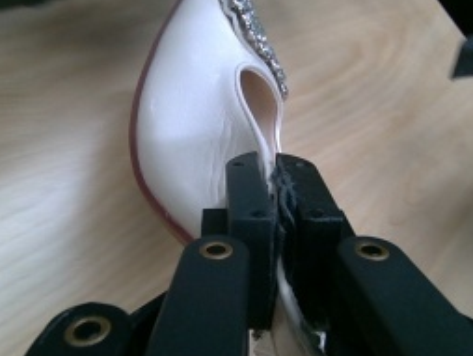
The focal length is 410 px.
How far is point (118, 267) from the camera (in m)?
0.189
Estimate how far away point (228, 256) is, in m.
0.073
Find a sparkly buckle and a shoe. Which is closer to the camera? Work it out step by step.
Sparkly buckle: at (239, 0), depth ≈ 17.1 cm
Shoe: at (211, 90), depth ≈ 14.3 cm
Comparison: 14.3 < 17.1
Closer: shoe
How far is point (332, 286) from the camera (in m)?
0.080
